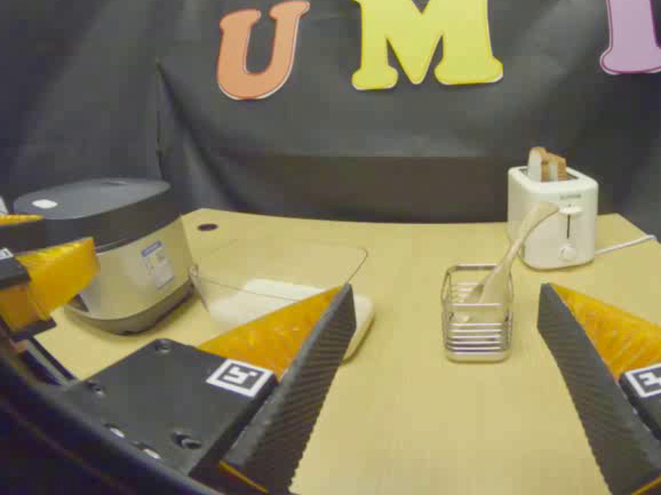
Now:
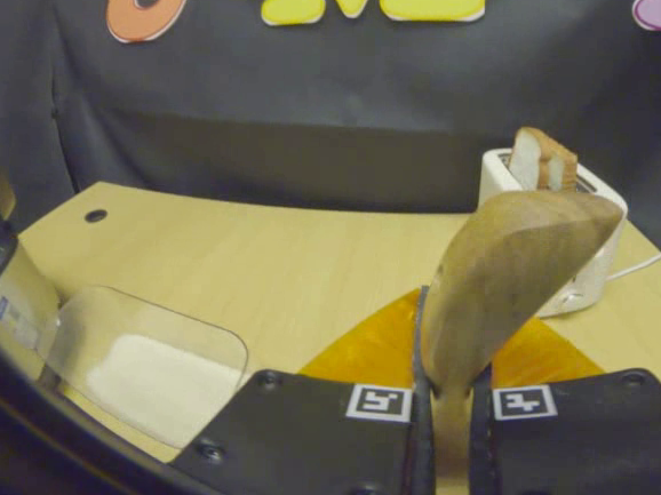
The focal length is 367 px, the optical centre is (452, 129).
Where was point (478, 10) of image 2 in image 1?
[498, 75]
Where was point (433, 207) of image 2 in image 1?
[475, 217]
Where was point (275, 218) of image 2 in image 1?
[358, 227]
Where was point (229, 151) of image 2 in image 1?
[324, 179]
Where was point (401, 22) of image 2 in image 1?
[450, 85]
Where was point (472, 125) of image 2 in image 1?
[501, 152]
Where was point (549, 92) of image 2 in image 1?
[550, 124]
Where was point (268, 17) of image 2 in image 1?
[357, 84]
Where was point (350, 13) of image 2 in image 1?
[415, 81]
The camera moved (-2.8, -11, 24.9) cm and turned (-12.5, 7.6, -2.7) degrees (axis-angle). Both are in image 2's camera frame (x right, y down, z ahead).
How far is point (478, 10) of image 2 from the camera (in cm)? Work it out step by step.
Same point in image 1: (498, 75)
Lens distortion: too large to triangulate
Depth ≈ 50.2 cm
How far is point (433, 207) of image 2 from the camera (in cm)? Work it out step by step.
Same point in image 1: (475, 217)
Lens distortion: too large to triangulate
Depth ≈ 63.3 cm
